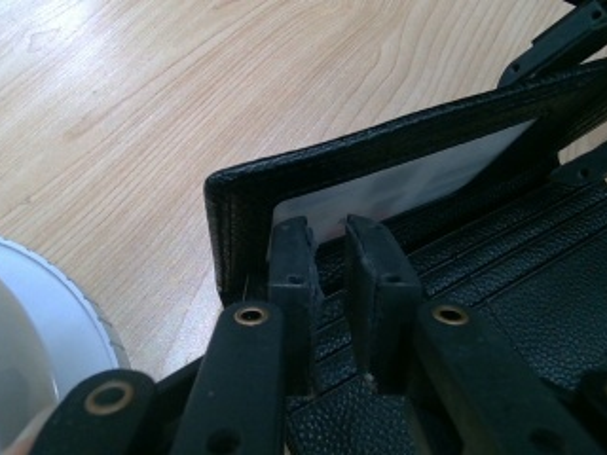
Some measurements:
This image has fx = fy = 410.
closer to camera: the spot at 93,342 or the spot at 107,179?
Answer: the spot at 93,342
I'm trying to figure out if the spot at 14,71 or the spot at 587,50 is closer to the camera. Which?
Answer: the spot at 587,50
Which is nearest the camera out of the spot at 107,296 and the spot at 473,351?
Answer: the spot at 473,351
